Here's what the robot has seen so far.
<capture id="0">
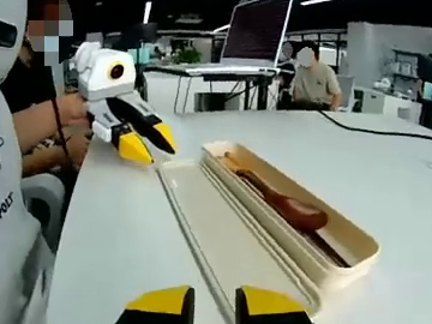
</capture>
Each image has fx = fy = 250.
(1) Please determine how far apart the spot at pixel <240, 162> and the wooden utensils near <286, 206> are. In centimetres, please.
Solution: The distance is about 12 cm.
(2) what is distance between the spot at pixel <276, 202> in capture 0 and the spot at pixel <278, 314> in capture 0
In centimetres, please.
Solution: 13 cm
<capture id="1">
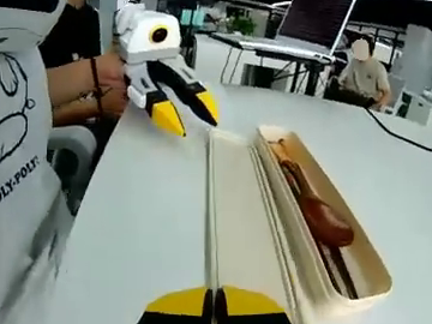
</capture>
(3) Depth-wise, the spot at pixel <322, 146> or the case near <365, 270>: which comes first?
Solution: It's the case near <365, 270>.
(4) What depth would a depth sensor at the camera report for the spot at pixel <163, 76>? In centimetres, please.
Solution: 33 cm.
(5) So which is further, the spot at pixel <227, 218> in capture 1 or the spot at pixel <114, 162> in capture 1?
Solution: That's the spot at pixel <114, 162> in capture 1.
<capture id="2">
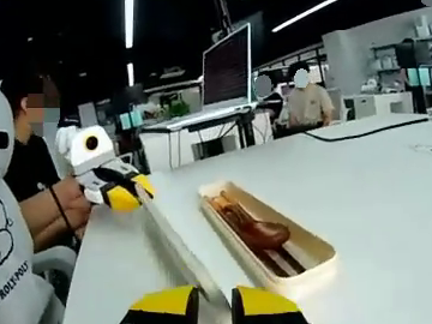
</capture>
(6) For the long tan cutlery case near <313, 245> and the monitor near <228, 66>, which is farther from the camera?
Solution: My answer is the monitor.
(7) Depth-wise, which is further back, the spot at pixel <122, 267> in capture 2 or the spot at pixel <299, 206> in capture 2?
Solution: It's the spot at pixel <299, 206> in capture 2.
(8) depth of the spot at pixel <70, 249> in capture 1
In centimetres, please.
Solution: The spot at pixel <70, 249> in capture 1 sits about 14 cm away.
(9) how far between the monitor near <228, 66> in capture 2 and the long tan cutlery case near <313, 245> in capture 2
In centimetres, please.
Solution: My estimate is 70 cm.
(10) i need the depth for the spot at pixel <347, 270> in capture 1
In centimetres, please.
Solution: Estimated at 15 cm.
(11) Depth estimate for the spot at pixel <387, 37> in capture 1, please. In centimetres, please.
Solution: Around 407 cm.
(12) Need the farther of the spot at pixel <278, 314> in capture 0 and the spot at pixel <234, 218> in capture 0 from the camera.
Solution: That would be the spot at pixel <234, 218> in capture 0.
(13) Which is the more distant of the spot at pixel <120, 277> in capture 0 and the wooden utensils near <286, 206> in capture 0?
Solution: I think the wooden utensils near <286, 206> in capture 0.
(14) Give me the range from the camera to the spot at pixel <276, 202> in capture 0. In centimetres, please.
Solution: Roughly 21 cm from the viewpoint.
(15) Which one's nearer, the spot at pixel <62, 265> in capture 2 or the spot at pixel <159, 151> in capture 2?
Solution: The nearer one is the spot at pixel <62, 265> in capture 2.
